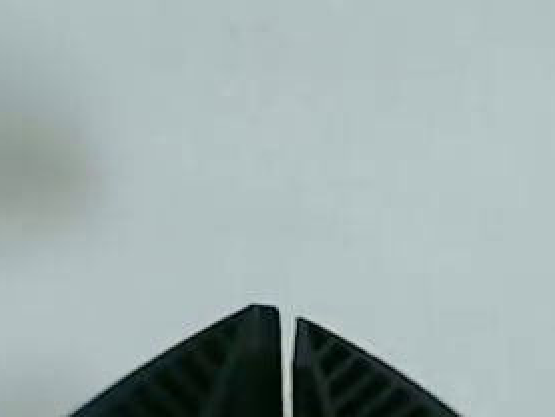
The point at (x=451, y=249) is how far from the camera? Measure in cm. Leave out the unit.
18.0

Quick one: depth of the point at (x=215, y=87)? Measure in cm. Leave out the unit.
15.9

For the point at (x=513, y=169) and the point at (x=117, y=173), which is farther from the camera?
point at (x=513, y=169)

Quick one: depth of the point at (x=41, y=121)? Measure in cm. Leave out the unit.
15.1

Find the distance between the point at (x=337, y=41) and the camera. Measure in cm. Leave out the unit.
16.5

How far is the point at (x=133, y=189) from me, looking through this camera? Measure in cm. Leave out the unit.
15.7

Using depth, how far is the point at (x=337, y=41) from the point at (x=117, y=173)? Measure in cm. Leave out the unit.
4.6

